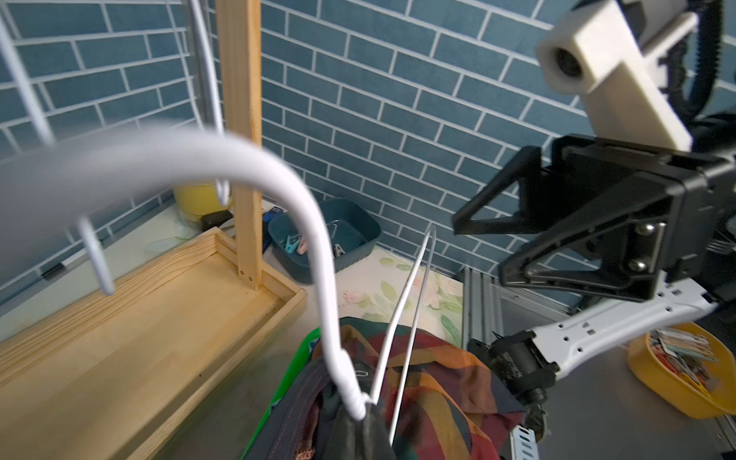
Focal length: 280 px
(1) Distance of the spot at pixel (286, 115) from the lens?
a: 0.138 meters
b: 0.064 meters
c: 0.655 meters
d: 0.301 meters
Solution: c
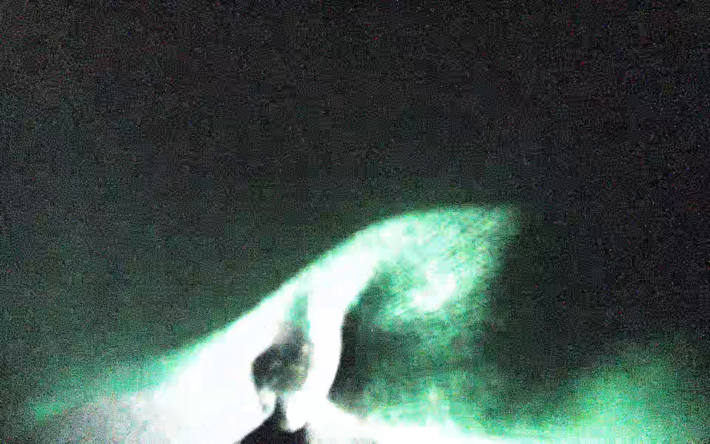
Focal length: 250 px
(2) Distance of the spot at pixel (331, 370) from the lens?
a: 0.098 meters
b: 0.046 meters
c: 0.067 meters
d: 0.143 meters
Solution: c
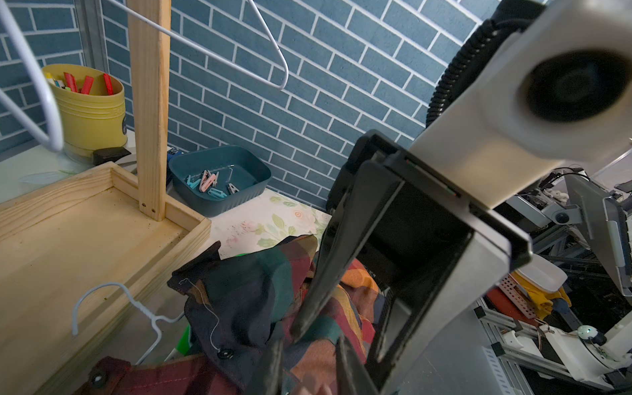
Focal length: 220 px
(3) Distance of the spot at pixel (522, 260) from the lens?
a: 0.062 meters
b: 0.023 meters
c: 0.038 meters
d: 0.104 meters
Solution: d
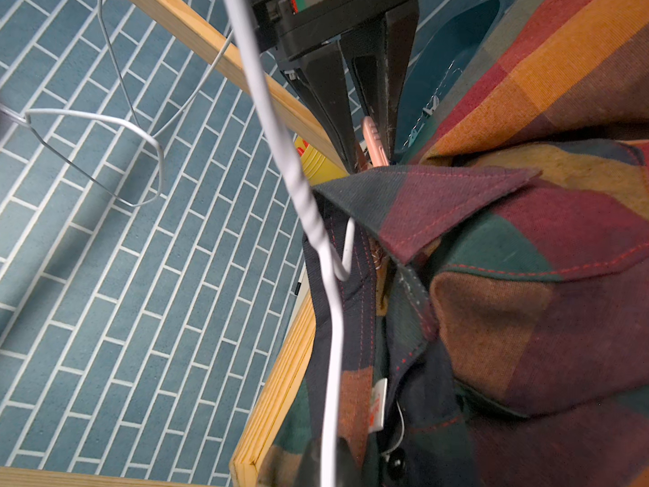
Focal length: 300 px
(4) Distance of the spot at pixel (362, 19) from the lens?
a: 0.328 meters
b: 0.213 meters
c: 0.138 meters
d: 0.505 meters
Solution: c
